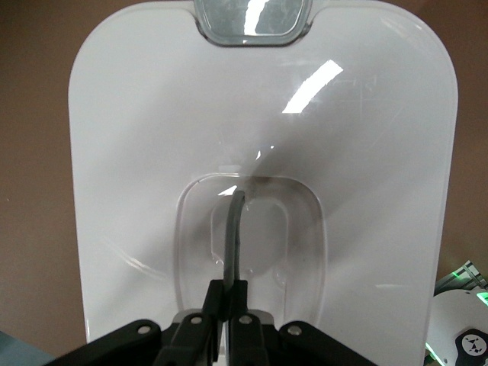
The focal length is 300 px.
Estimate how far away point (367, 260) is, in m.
0.185
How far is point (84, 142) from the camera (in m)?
0.175
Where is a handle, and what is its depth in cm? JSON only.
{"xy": [235, 237], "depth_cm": 17.0}
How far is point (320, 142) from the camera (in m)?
0.174
